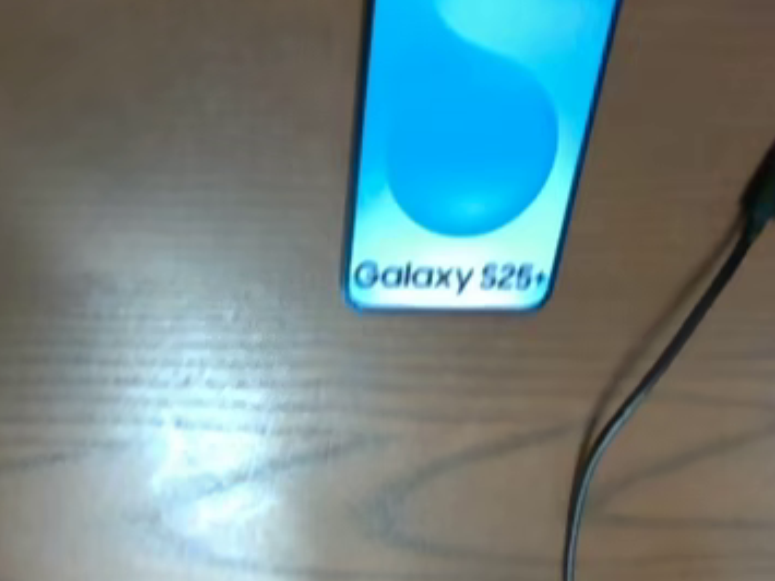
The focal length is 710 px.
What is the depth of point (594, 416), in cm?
29.1
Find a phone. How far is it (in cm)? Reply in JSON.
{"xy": [483, 62], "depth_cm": 20.9}
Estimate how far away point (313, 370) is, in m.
0.263
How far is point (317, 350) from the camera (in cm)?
26.0
